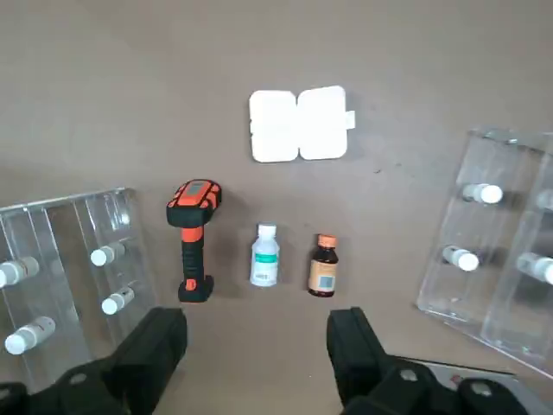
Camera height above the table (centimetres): 56.3
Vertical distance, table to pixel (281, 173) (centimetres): 0.0
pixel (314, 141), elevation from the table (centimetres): 1.8
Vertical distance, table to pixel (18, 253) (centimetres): 10.5
